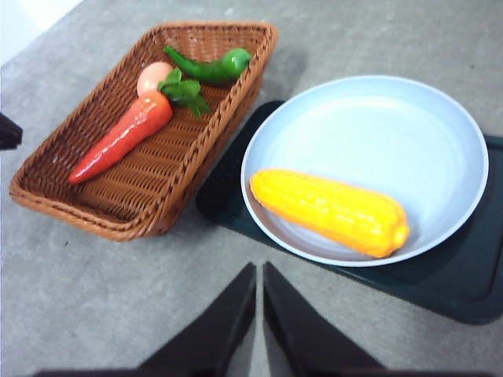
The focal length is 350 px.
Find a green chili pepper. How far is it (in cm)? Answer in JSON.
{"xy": [208, 67], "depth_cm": 41.0}
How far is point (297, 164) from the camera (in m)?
0.340
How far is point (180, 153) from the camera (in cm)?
38.7
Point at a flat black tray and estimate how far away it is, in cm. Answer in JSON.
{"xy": [463, 291], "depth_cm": 24.1}
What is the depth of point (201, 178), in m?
0.350
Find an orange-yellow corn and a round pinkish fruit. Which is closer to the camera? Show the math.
Orange-yellow corn: pixel (328, 211), depth: about 25.9 cm
Round pinkish fruit: pixel (153, 76), depth: about 41.7 cm
Depths: 25.9 < 41.7
Answer: orange-yellow corn
